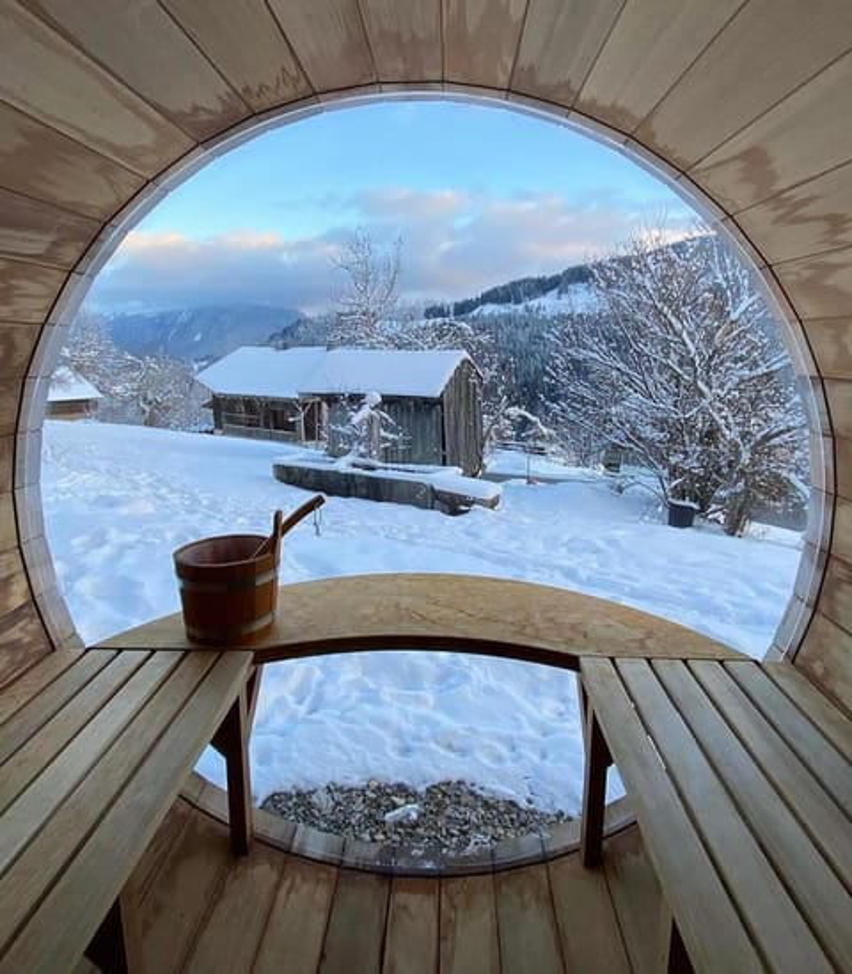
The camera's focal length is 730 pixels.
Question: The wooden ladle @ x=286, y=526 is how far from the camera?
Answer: The range from the camera to the wooden ladle @ x=286, y=526 is 1657 millimeters.

